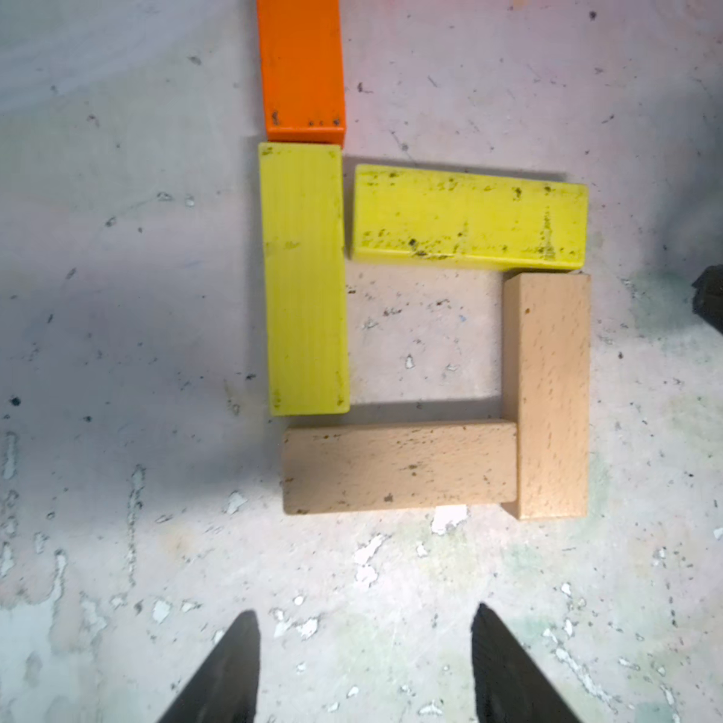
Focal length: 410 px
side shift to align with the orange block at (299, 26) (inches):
1 left
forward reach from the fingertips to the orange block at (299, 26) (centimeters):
11
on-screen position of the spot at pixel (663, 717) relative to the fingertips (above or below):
below
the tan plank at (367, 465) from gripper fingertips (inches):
2
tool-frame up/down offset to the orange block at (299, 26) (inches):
5 up
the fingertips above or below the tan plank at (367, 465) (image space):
below
